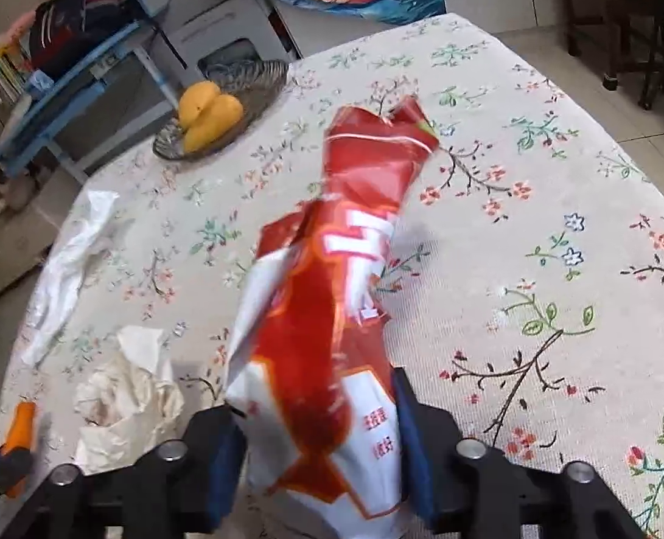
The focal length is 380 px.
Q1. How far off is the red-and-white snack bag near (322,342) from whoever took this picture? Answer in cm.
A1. 8.2

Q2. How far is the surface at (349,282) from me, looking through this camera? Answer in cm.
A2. 8.8

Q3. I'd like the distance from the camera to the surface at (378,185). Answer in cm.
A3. 10.1

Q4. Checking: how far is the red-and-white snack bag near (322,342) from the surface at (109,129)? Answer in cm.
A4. 161.4

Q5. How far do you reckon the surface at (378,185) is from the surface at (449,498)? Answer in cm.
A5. 8.0

